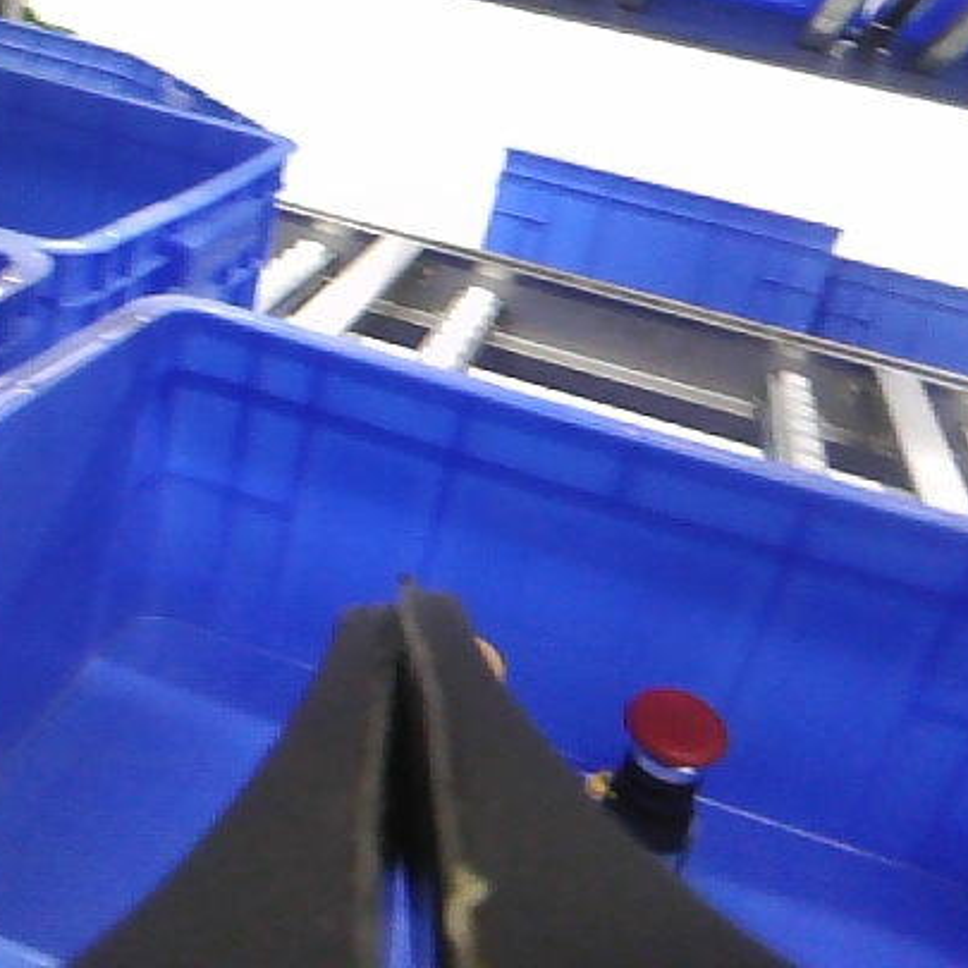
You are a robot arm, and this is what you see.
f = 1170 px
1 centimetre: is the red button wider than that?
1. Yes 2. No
1
